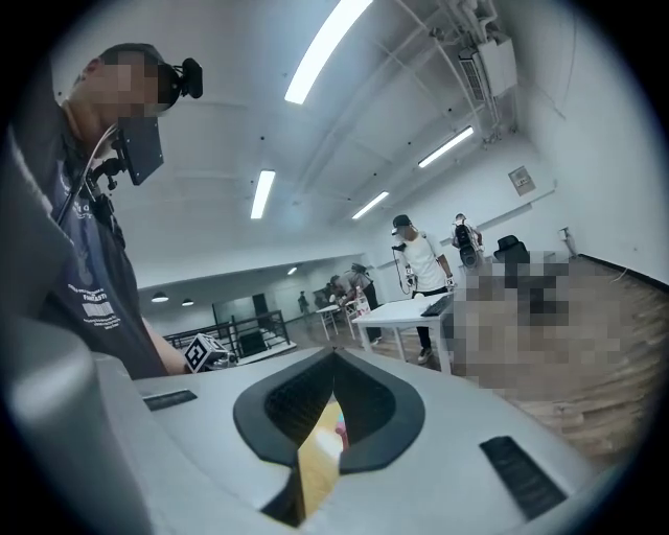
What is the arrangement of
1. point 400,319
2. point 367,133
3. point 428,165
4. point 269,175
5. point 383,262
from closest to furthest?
point 400,319
point 269,175
point 367,133
point 428,165
point 383,262

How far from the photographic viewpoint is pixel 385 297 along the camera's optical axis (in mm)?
6160

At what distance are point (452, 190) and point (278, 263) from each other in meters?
5.44

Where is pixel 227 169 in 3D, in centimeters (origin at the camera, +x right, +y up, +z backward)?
(-217.7, 203.5, -263.9)

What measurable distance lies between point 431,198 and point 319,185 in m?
3.33

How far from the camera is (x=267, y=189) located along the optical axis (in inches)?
94.92

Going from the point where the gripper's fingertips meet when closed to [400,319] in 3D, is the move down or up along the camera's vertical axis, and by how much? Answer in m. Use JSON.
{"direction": "down", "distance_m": 0.356}

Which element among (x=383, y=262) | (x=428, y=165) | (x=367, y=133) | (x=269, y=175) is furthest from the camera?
(x=383, y=262)

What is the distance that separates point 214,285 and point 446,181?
10.94 metres

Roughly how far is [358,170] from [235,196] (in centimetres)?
315.5

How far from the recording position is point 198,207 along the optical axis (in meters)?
3.28

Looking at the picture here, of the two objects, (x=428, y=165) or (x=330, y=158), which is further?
(x=428, y=165)

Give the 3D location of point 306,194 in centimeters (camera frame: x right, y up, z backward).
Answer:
(-65.2, 190.1, -391.4)

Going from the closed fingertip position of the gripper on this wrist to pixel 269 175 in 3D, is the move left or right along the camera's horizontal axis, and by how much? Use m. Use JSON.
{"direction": "left", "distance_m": 0.944}

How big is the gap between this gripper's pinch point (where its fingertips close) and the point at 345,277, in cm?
296.9

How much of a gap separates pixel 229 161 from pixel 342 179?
8.761 ft

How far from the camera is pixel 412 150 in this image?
2989mm

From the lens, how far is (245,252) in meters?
4.05

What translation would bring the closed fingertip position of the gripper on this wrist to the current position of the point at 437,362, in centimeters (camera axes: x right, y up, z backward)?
(127.5, -108.8, -140.7)

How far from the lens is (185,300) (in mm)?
6333

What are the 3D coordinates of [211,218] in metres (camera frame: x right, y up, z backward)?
(-3.277, 1.317, -3.615)

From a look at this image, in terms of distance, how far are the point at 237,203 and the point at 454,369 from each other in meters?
5.34

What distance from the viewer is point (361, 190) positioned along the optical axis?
14.550ft

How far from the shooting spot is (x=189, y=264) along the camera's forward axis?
3207mm

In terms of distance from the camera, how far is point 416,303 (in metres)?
1.41

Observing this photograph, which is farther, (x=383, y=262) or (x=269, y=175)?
(x=383, y=262)
